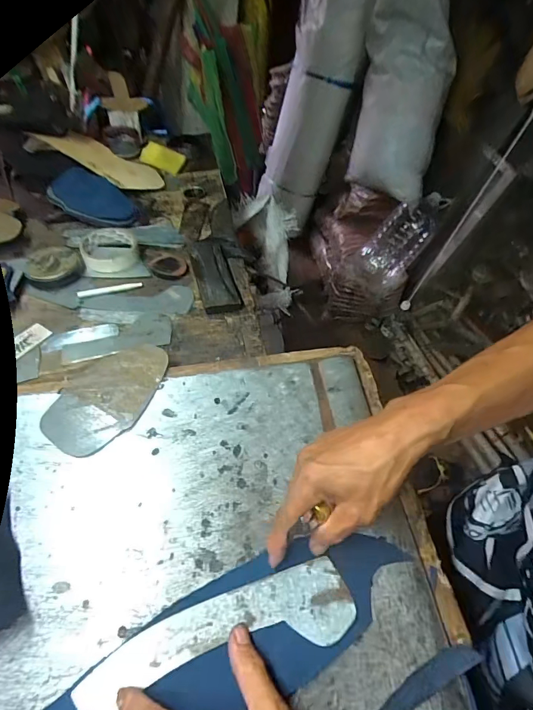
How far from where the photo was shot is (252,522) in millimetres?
368

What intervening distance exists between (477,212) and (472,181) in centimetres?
19.3

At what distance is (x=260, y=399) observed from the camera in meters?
0.442

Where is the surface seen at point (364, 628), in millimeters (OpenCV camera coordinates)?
(79, 219, 321)

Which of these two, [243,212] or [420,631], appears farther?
[243,212]

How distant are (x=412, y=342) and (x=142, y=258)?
51.77 inches

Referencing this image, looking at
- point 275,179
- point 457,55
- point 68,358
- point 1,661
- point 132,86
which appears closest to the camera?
point 1,661

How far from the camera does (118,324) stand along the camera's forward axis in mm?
546

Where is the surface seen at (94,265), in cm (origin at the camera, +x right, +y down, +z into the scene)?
(-25.7, -13.3, 59.8)

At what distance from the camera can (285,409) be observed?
436mm

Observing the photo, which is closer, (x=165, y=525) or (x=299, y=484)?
(x=299, y=484)

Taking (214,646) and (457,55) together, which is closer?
(214,646)

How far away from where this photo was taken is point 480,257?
65.85 inches

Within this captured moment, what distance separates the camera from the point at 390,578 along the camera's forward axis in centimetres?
34.1

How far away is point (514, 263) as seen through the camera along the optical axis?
1.466 m

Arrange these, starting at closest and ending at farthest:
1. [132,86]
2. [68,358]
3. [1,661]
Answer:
[1,661] < [68,358] < [132,86]

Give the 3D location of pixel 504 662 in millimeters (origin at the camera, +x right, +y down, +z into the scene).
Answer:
(209, 270, 352)

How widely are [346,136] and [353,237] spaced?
0.498m

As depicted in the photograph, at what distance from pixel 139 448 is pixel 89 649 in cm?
16.6

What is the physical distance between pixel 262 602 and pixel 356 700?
0.305ft

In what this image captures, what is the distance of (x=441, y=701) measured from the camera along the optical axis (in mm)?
294

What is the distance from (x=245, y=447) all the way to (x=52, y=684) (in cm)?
23.3

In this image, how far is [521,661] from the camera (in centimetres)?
34.3
